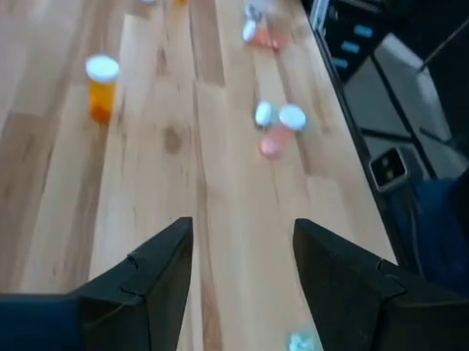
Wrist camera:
> Is the white cap at 102,65 left or right of the robot hand?
left
> up or down in the cam view to aim at the white cap at 102,65
up
> Tell me whether the jaws would still fall short of the white cap at 102,65 once pushed 10 centimeters along their axis.
yes
